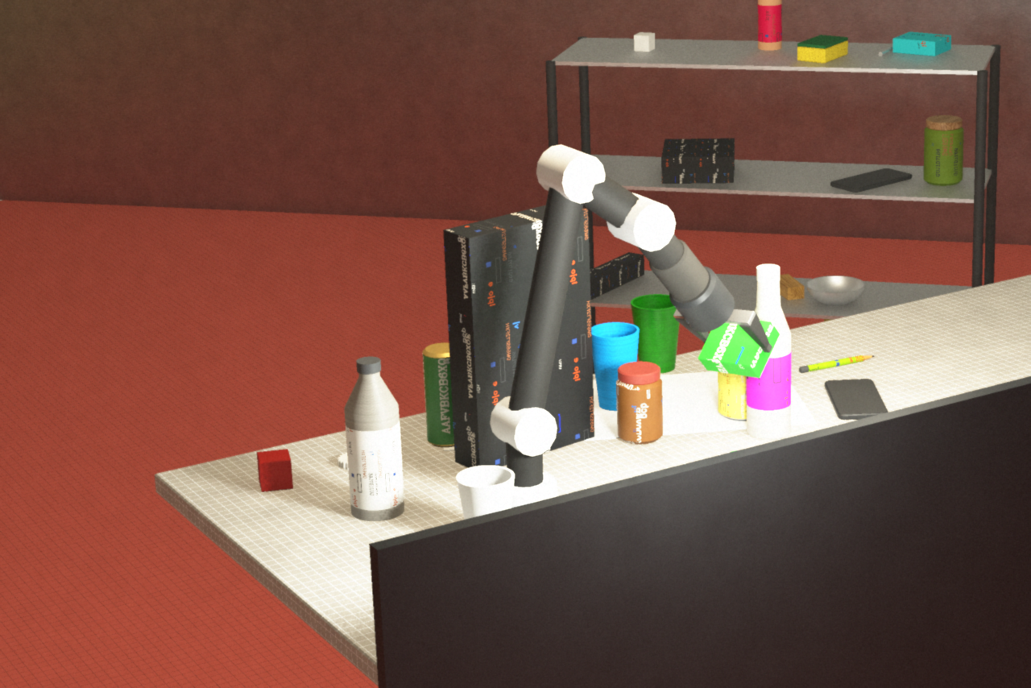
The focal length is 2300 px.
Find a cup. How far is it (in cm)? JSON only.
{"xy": [610, 356], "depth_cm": 317.4}
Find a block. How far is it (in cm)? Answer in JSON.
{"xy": [275, 470], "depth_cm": 297.0}
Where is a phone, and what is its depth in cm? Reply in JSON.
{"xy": [855, 398], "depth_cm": 319.8}
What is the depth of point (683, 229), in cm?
673.8
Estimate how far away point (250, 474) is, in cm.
304.0
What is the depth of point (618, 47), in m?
4.473
